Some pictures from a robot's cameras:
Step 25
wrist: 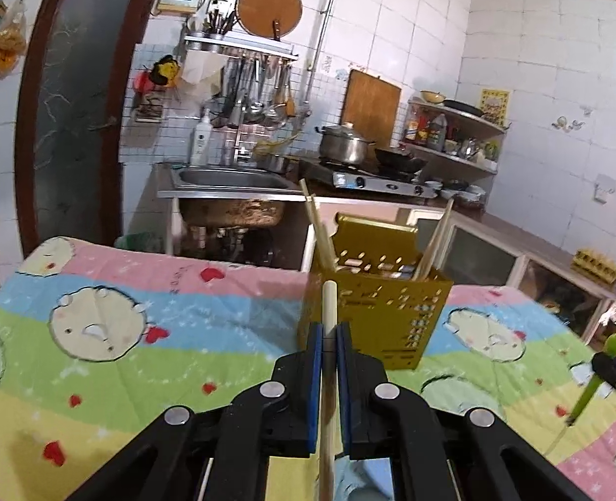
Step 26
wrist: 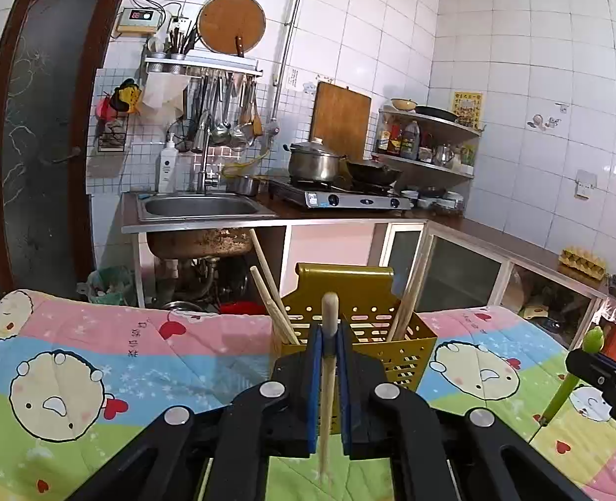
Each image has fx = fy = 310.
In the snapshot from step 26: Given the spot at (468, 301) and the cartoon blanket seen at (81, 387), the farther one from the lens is the spot at (468, 301).
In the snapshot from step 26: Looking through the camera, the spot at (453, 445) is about 5.8 centimeters away.
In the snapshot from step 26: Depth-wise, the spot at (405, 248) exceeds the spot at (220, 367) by 130.2 centimeters.
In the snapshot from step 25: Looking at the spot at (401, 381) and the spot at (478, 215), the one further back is the spot at (478, 215).
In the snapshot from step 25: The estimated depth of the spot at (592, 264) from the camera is 109.1 centimeters.
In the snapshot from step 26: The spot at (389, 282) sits 32.4 centimeters from the camera.
